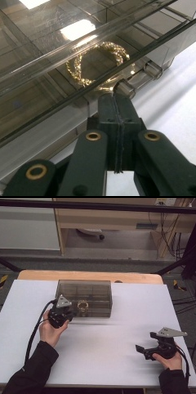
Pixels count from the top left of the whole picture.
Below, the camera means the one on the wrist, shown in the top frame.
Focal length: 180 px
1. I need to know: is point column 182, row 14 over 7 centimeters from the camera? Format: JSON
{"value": true}
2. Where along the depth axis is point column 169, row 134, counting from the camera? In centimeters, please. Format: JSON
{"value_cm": 18.4}
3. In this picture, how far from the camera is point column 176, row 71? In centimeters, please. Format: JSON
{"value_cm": 23.5}
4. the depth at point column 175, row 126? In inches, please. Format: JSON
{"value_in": 7.4}
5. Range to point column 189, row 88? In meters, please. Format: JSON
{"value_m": 0.219}
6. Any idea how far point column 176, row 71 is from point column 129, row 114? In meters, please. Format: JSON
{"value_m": 0.179}
